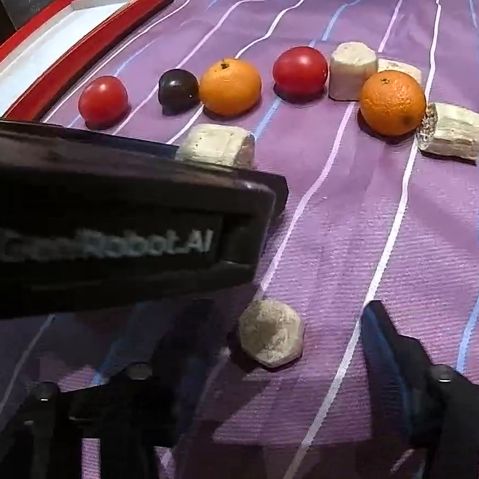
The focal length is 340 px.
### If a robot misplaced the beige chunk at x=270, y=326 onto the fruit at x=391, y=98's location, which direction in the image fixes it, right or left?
left

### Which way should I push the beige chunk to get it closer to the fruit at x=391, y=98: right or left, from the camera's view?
right

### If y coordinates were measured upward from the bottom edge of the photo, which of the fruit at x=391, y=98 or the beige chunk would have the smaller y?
the beige chunk

